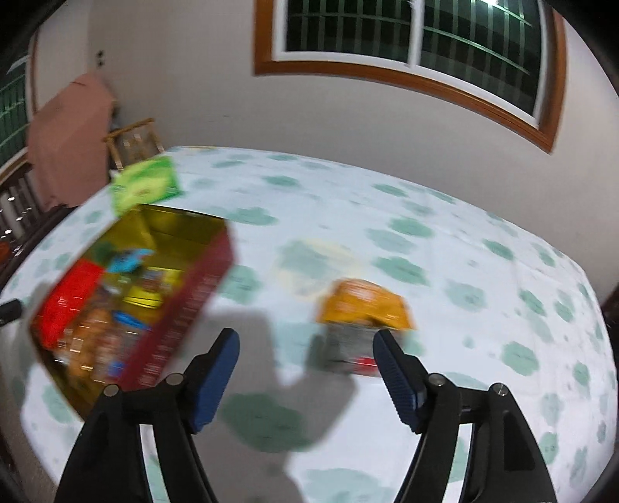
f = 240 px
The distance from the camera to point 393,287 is 0.246 m.
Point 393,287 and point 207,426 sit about 0.224 m from each other.
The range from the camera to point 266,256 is 0.271 m.
